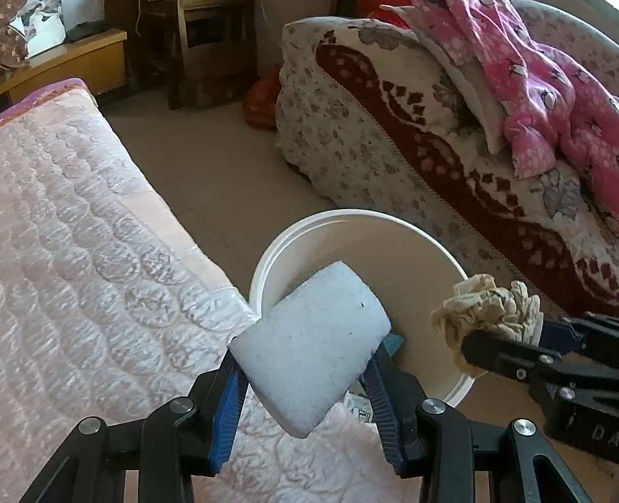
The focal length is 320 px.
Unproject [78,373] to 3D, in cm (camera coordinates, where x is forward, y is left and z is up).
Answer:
(14.8, 14.5, -7.3)

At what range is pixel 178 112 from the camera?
121.7 centimetres

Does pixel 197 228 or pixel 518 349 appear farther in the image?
pixel 197 228

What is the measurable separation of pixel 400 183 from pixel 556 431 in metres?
0.624

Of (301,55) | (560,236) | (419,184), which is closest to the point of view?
(560,236)

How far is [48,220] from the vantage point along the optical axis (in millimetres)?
219

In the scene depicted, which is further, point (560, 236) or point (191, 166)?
point (191, 166)

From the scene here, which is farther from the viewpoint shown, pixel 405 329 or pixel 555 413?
pixel 405 329

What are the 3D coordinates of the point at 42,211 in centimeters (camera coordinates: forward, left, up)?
(22.3, 25.7, 4.4)

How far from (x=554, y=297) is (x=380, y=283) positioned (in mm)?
333

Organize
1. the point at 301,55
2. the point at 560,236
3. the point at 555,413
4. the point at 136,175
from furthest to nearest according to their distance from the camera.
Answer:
the point at 301,55 → the point at 560,236 → the point at 136,175 → the point at 555,413

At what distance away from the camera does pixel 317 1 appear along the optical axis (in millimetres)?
1159

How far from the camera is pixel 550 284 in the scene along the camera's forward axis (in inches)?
17.24

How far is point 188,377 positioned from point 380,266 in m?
0.339

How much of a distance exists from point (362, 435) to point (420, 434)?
0.354ft

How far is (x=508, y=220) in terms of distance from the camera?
47.6 centimetres

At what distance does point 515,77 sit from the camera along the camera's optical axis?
41.3 centimetres

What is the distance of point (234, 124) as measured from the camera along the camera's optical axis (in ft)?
3.897

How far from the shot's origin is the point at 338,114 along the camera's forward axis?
2.319 ft

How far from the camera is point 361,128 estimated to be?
66.6 centimetres

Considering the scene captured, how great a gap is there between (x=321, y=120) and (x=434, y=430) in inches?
31.26

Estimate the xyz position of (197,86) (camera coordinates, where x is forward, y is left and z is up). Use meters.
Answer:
(1.135, 0.464, 0.698)

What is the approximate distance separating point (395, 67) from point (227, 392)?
0.652m
